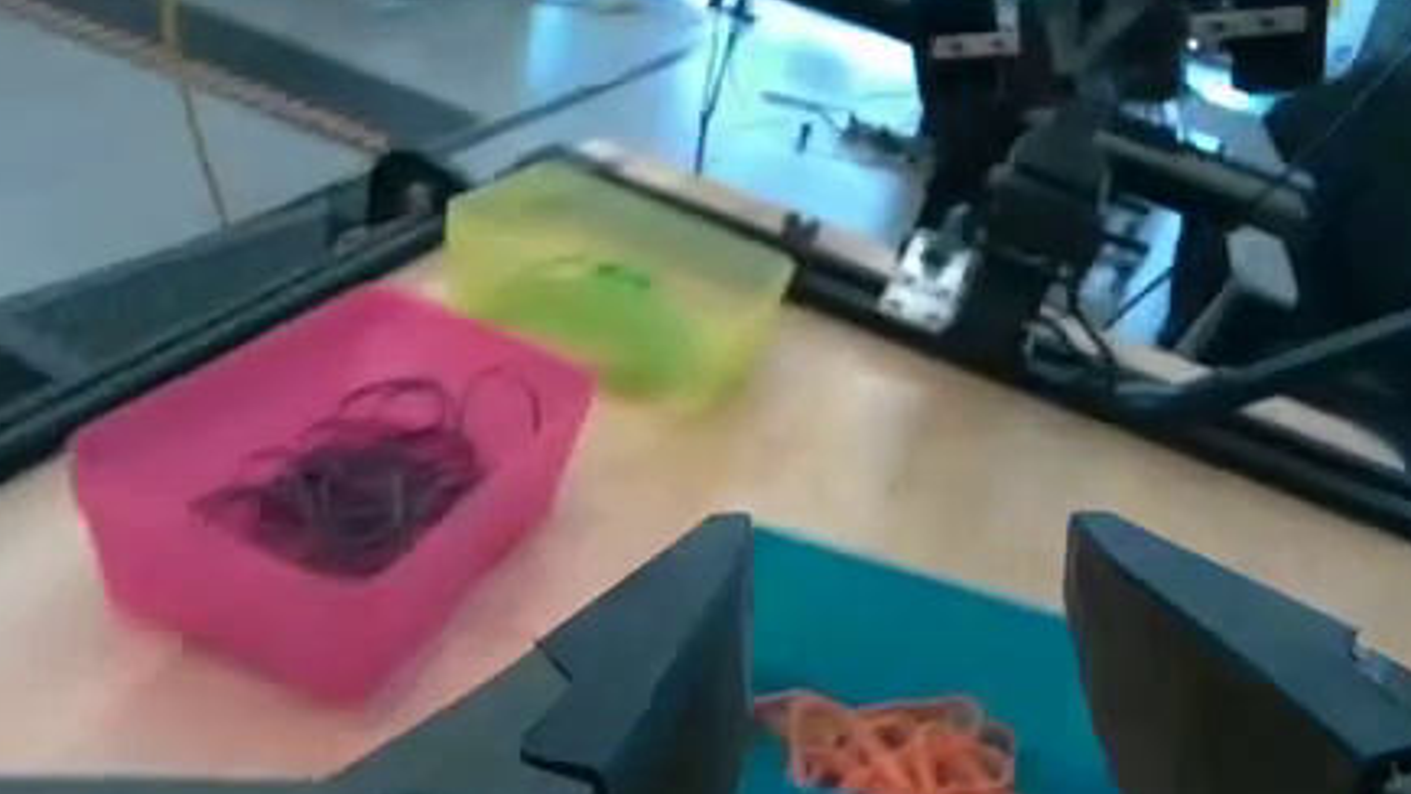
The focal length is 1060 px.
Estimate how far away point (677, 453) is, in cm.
58.0
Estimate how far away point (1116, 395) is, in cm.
76.1
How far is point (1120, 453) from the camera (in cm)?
73.2
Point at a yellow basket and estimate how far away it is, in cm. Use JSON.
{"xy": [570, 297], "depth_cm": 59.9}
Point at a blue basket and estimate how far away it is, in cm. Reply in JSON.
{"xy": [876, 632], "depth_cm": 44.8}
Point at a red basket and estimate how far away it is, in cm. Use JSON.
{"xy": [320, 629], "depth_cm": 35.4}
